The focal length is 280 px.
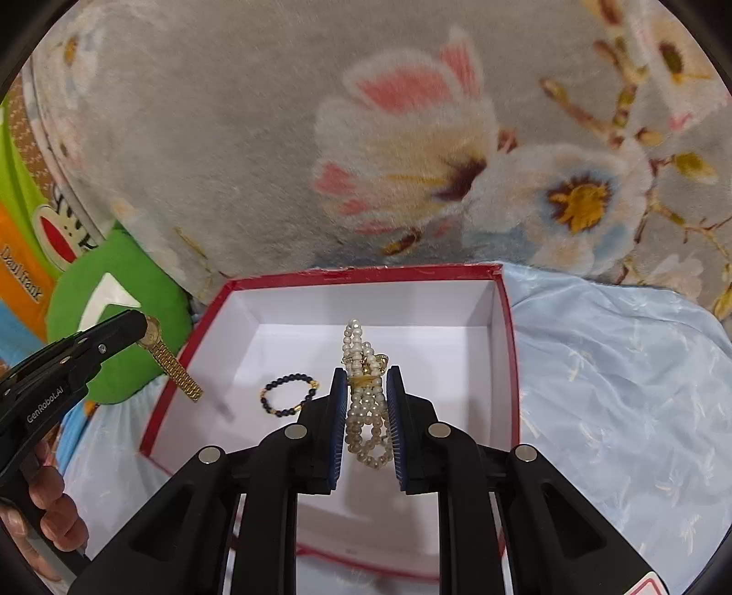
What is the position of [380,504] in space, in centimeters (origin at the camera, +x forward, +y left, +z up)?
(20.8, -1.1, -17.5)

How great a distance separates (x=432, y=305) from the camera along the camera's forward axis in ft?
0.948

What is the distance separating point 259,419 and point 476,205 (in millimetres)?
326

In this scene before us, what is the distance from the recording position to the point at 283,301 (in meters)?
0.346

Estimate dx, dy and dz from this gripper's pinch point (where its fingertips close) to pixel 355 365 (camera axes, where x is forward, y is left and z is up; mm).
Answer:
(0, 7, 10)

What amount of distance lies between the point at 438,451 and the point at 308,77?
0.249m

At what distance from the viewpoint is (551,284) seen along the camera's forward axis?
0.262 meters

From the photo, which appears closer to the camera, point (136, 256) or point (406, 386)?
point (406, 386)

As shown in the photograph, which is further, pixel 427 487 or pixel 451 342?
pixel 451 342

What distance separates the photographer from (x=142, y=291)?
0.377 m

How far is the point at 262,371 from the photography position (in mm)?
342

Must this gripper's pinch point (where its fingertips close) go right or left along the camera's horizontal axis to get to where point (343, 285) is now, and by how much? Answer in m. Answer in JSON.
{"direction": "left", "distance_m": 0.026}

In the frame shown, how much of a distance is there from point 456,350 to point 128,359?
1.708 feet

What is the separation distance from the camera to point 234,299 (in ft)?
1.149

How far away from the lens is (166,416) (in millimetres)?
236

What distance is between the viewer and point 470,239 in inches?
10.99

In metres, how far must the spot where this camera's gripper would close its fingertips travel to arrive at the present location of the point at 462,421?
0.157

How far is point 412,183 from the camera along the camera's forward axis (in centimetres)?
23.7

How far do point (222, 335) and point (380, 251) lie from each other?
22.6 centimetres

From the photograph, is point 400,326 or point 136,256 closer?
point 400,326

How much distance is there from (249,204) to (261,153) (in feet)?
0.241

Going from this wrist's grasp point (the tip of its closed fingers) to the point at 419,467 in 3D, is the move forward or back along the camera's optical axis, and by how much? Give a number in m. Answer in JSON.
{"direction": "back", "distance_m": 0.065}

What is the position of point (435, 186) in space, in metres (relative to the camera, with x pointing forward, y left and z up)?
(0.234, -0.061, 0.109)

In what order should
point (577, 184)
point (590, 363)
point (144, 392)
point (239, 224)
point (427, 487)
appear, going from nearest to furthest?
point (427, 487)
point (577, 184)
point (590, 363)
point (239, 224)
point (144, 392)

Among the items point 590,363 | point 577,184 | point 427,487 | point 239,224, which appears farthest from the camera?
point 239,224

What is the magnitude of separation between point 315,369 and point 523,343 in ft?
0.770

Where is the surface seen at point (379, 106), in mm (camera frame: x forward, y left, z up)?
(180, -9, 156)
